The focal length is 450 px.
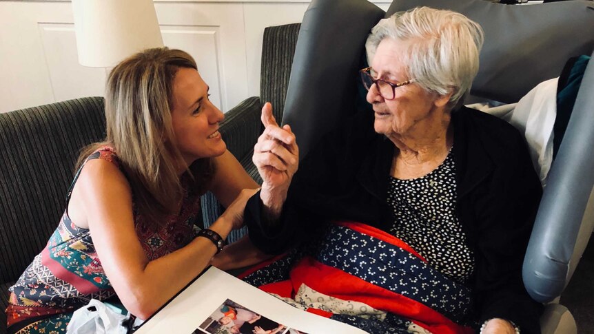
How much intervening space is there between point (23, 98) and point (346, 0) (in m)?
2.38

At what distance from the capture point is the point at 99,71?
2.58 metres

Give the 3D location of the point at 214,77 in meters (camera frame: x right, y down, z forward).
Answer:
(-0.45, -0.49, 2.45)

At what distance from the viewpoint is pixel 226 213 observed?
1079 millimetres

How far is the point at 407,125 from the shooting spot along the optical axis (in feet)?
3.43

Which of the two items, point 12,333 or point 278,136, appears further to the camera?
point 12,333

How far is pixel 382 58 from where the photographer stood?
1025 mm

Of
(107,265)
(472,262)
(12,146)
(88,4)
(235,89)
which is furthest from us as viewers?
(235,89)

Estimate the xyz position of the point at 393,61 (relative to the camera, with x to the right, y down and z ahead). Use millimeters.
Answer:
(217, -238, 1011)

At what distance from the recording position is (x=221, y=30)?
2.31 metres

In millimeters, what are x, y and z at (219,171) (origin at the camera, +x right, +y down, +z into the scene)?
(-214, 11, 1233)

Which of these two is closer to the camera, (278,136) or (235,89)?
(278,136)

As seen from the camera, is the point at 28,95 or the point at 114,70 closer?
the point at 114,70

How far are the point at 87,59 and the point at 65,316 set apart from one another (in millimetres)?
1207

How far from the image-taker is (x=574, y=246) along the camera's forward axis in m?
0.84

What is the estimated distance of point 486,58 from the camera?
1.18 m

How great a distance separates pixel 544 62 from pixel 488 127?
0.78 ft

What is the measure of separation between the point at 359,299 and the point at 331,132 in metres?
0.42

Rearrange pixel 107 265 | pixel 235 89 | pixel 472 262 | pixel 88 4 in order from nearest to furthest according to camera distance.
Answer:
pixel 107 265
pixel 472 262
pixel 88 4
pixel 235 89

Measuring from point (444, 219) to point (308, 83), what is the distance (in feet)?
1.57

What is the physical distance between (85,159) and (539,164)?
104 centimetres

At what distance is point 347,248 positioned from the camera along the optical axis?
1072 mm

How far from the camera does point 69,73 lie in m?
2.61
